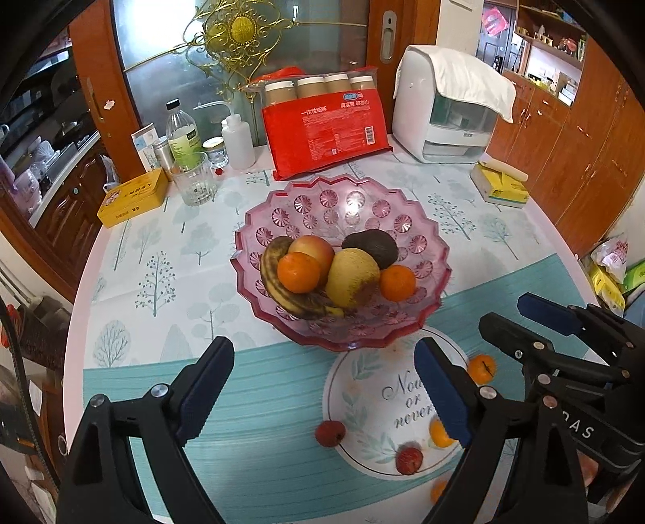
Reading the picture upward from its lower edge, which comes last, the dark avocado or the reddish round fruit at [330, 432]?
the dark avocado
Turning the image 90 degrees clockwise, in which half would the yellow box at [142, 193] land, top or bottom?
top
